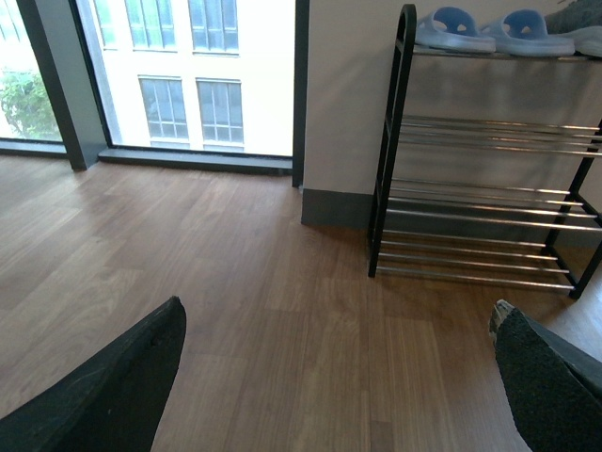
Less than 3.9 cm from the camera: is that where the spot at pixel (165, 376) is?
No

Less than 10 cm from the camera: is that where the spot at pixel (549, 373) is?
Yes

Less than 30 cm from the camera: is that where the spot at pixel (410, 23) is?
No

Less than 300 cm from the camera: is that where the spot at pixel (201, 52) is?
Yes

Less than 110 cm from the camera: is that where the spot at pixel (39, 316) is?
Yes

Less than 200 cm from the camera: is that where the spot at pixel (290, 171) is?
Yes

